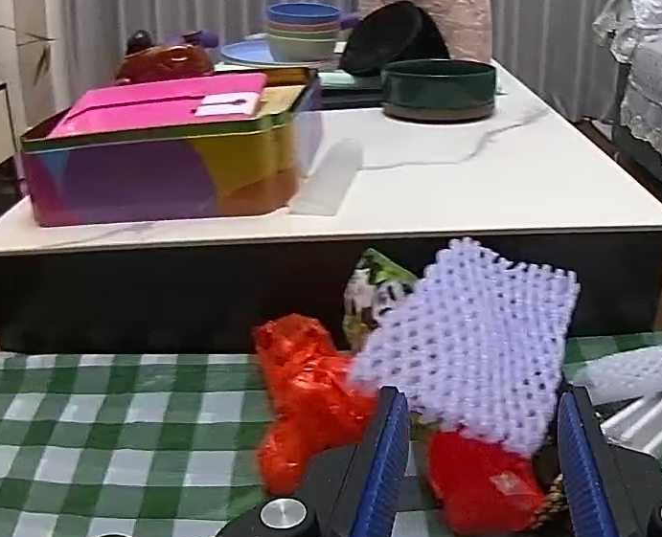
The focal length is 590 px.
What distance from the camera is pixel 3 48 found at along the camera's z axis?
1.617 metres

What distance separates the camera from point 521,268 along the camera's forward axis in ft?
1.146

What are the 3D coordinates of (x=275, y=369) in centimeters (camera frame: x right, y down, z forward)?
(-3.9, 6.7, 39.5)

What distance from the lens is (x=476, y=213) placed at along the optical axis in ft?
1.393

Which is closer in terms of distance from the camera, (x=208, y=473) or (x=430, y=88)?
(x=208, y=473)

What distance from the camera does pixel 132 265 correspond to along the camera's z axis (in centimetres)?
43.6

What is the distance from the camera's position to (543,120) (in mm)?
673

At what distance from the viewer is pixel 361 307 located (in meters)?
0.402

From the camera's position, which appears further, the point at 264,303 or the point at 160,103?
the point at 160,103

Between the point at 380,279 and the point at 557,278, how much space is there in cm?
11.7

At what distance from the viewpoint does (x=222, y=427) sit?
395 millimetres

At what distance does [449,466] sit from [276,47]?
2.484ft

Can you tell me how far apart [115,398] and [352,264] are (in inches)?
8.31

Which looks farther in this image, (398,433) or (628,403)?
(628,403)

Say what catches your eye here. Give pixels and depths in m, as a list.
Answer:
- orange-red bag (299, 389): 0.317 m
- green checked tablecloth (102, 494): 0.342 m

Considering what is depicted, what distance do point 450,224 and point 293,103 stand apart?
6.26 inches

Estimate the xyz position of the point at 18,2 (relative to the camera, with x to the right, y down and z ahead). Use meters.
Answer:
(-1.102, -0.840, 1.630)

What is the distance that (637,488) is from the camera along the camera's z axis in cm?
7.9
